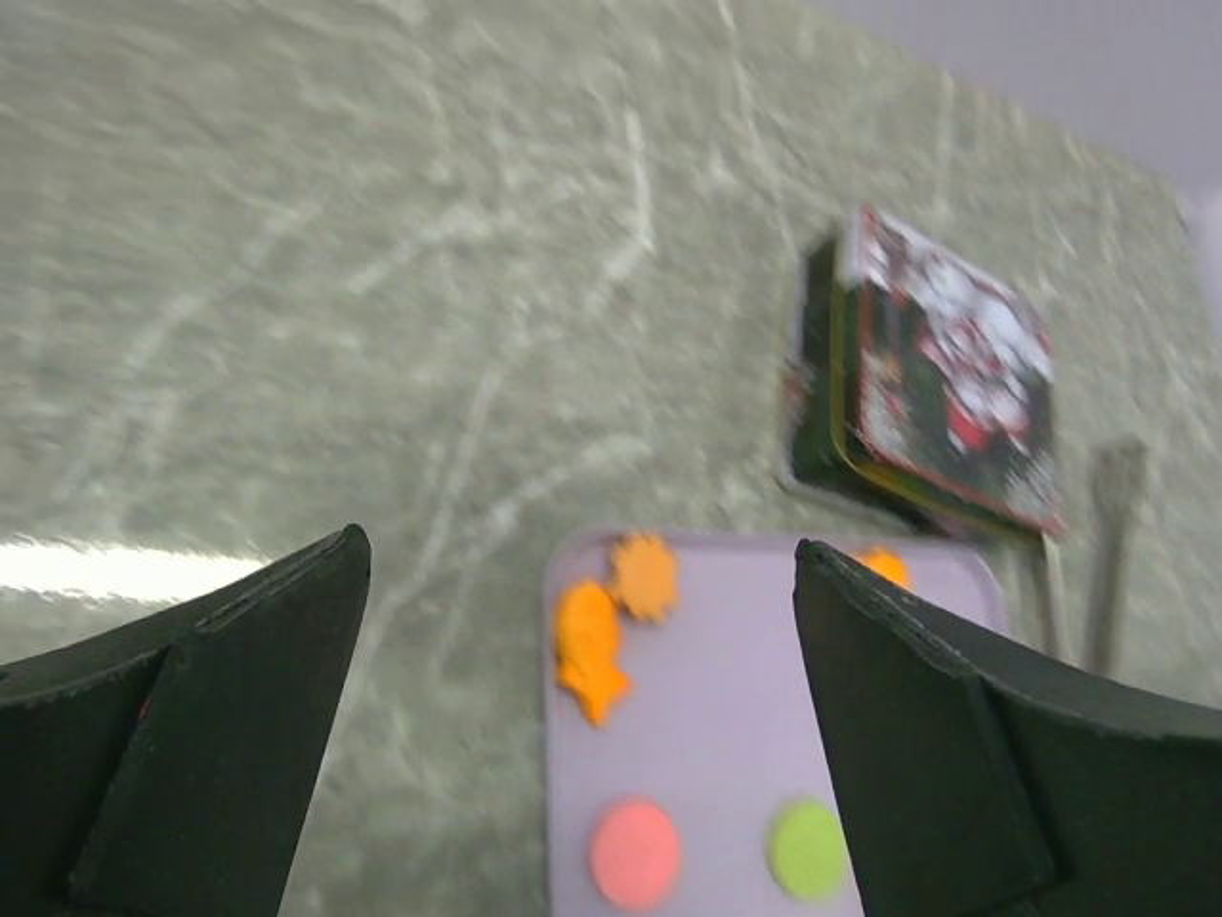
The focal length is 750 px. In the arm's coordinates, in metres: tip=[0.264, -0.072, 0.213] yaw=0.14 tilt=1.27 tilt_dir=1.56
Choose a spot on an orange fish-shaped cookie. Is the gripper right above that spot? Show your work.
Orange fish-shaped cookie: pixel (594, 652)
Going straight down, the gripper lands at: (391, 649)
Error right in the picture ≈ 0.085 m
Error up in the picture ≈ 0.002 m
Picture right, in the arm's axes = (cos(yaw), sin(yaw)) = (cos(0.14), sin(0.14)) = (0.990, 0.140)
Picture up, in the arm's axes = (-sin(yaw), cos(yaw)) = (-0.140, 0.990)
Move = error right · picture right + error up · picture up = 0.085 · (0.990, 0.140) + 0.002 · (-0.140, 0.990) = (0.084, 0.014) m
New position = tip + move = (0.264, -0.072) + (0.084, 0.014) = (0.348, -0.058) m
Distance to move = √(0.084² + 0.014²) = 0.085 m
Lined up (within 0.02 m)? 0.085 ≥ 0.02, so no
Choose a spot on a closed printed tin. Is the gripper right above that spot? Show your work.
Closed printed tin: pixel (946, 373)
Going straight down, the gripper lands at: (391, 649)
Error right in the picture ≈ 0.278 m
Error up in the picture ≈ 0.162 m
Picture right, in the arm's axes = (cos(yaw), sin(yaw)) = (cos(0.14), sin(0.14)) = (0.990, 0.140)
Picture up, in the arm's axes = (-sin(yaw), cos(yaw)) = (-0.140, 0.990)
Move = error right · picture right + error up · picture up = 0.278 · (0.990, 0.140) + 0.162 · (-0.140, 0.990) = (0.253, 0.199) m
New position = tip + move = (0.264, -0.072) + (0.253, 0.199) = (0.517, 0.127) m
Distance to move = √(0.253² + 0.199²) = 0.322 m
Lined up (within 0.02 m)? 0.322 ≥ 0.02, so no
